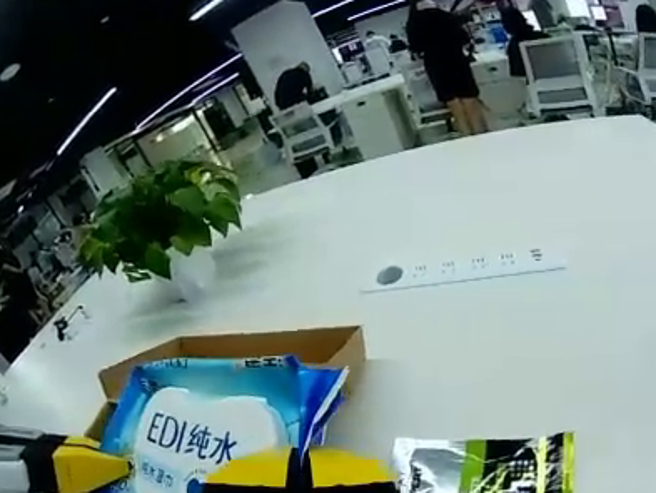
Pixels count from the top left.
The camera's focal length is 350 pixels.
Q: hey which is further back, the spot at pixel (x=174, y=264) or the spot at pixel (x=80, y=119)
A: the spot at pixel (x=80, y=119)
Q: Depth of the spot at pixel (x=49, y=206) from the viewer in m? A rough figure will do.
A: approximately 4.9 m
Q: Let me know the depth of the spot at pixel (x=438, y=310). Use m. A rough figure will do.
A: approximately 0.4 m
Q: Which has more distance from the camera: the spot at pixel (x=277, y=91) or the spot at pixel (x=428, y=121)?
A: the spot at pixel (x=277, y=91)
